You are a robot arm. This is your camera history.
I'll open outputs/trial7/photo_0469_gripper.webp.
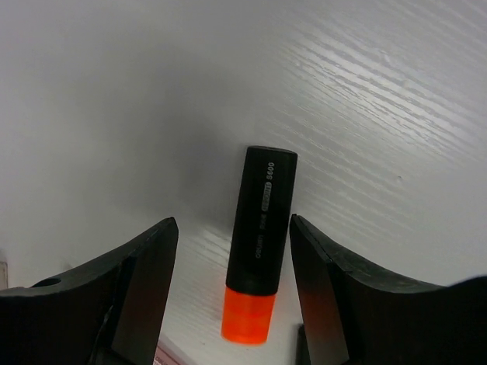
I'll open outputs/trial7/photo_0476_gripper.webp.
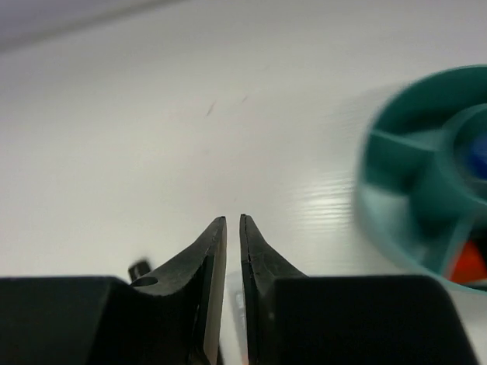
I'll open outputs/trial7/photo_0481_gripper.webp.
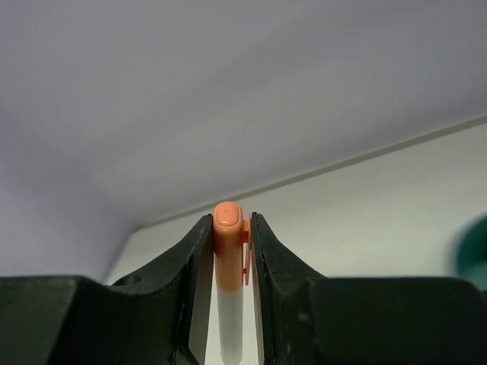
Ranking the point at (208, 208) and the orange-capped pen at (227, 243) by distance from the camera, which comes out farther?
Looking at the point at (208, 208) and the orange-capped pen at (227, 243), the one further back is the point at (208, 208).

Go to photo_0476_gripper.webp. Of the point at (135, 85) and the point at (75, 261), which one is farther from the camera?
Seen from the camera, of the point at (75, 261) and the point at (135, 85) the further one is the point at (135, 85).

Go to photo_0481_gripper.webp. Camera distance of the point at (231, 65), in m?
The distance from the camera to the point at (231, 65) is 0.563 m.

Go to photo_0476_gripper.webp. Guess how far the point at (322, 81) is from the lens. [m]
The range from the camera to the point at (322, 81) is 0.332 m.

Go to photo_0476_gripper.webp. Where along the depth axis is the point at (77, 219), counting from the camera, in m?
The z-distance from the camera to the point at (77, 219) is 0.364 m.

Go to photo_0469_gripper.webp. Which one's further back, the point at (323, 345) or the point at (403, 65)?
Checking the point at (323, 345) against the point at (403, 65), the farther from the camera turns out to be the point at (403, 65).

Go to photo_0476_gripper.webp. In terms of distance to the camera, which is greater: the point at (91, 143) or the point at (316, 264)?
Given the point at (91, 143) and the point at (316, 264), the farther one from the lens is the point at (91, 143).

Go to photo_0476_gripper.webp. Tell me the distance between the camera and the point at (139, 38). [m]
In camera coordinates, the point at (139, 38) has a depth of 0.425 m.

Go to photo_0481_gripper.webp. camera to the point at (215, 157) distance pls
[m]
The camera sees the point at (215, 157) at a depth of 0.723 m.

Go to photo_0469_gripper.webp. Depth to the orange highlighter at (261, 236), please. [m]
The orange highlighter at (261, 236) sits 0.145 m from the camera.

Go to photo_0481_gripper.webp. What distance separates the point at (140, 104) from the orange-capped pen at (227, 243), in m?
Straight-line distance, the point at (140, 104) to the orange-capped pen at (227, 243): 0.585 m.

